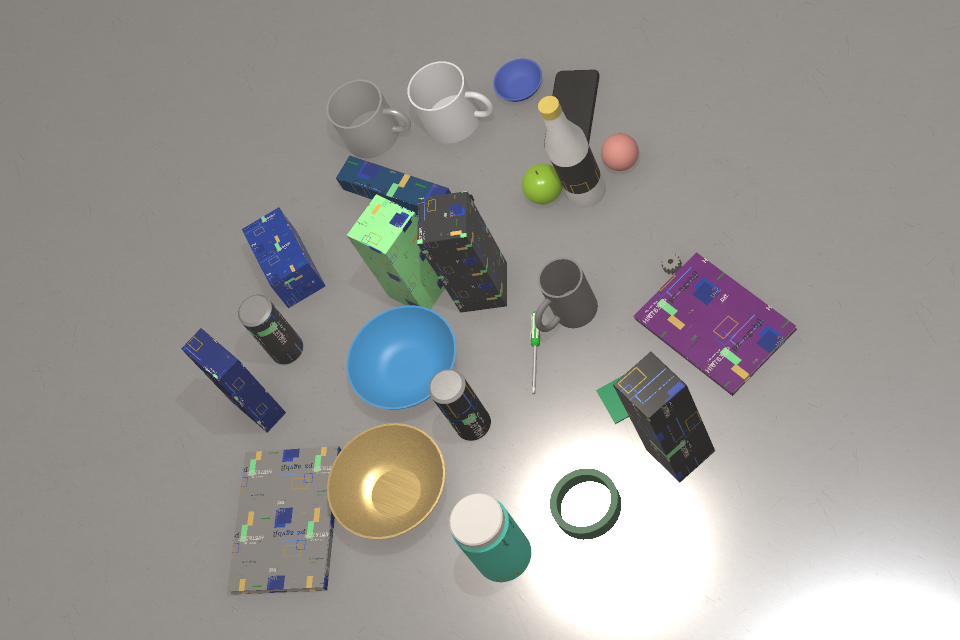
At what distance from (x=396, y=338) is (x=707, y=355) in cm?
47.1

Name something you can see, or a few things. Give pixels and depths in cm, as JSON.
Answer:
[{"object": "box", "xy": [665, 416], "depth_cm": 226.6}, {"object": "gear", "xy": [671, 263], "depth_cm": 258.0}]

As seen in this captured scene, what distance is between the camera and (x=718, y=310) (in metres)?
2.512

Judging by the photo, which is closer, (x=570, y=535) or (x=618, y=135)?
(x=570, y=535)

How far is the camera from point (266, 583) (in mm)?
2513

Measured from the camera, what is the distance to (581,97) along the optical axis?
9.046 ft

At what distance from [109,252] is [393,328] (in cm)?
55.2

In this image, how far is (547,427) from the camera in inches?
99.04

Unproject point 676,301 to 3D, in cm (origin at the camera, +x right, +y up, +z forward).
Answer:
(28.0, 2.6, 253.8)

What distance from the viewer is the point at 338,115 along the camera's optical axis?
9.282ft

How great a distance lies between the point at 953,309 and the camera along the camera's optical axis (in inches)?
95.32

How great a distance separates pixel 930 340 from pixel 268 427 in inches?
37.87

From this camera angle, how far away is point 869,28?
105.25 inches

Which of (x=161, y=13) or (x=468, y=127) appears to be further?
(x=161, y=13)

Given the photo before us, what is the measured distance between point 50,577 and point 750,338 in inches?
42.77

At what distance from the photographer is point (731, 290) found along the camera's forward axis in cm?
252.1

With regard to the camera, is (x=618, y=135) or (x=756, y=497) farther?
(x=618, y=135)

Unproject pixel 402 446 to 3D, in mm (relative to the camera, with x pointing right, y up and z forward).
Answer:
(-111, -181, 2546)
